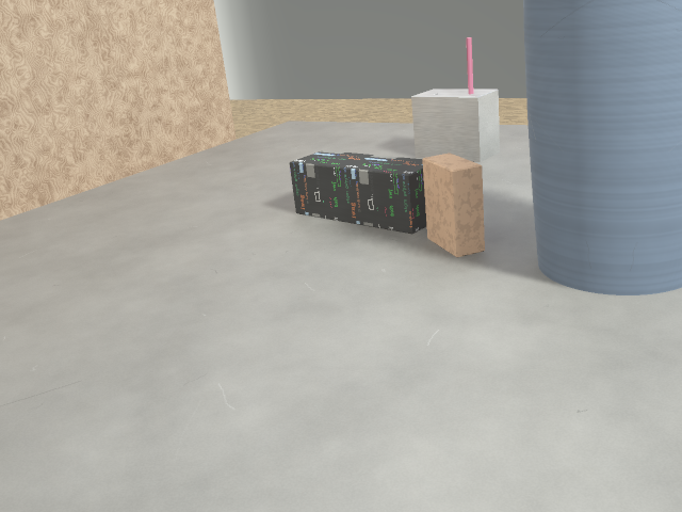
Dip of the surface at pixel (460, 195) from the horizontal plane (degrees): 90
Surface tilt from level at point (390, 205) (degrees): 90
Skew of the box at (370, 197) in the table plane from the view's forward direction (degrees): 46
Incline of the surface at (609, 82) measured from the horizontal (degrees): 88
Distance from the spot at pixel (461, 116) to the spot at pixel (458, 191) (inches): 9
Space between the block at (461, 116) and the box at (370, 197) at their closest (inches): 5
